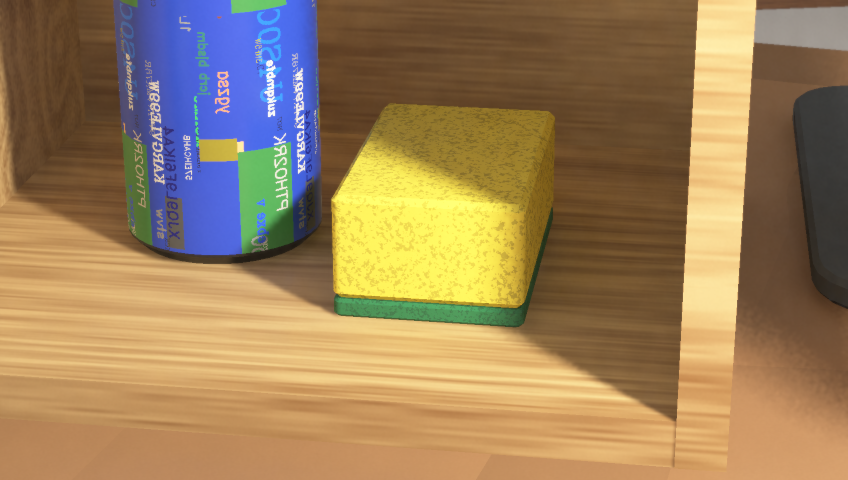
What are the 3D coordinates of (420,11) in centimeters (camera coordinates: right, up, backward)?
(-0.1, 8.7, -73.7)

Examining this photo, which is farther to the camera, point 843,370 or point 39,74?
point 39,74

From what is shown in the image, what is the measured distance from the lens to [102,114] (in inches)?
30.47

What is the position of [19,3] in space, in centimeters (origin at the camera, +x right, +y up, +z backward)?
(-14.5, 8.5, -69.6)

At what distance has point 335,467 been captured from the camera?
544 millimetres

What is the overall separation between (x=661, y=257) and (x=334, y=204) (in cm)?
12.1

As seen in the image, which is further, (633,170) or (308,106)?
(633,170)

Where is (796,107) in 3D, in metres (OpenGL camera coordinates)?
(0.154, 0.055, -0.805)

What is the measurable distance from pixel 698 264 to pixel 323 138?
0.873 ft

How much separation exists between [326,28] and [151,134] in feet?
0.452

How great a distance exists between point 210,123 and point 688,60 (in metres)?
0.202

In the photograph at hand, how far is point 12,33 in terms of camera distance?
27.20 inches

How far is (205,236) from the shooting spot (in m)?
0.633

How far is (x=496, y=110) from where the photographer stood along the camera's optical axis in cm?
66.1

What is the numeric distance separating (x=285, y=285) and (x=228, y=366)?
0.197 ft

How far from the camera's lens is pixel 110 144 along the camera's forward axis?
0.750 m

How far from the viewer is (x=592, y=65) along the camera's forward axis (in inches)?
28.91

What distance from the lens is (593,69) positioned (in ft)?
2.411

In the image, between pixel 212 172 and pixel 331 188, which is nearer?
pixel 212 172

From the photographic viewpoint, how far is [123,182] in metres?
0.712

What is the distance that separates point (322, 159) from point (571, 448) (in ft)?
0.729
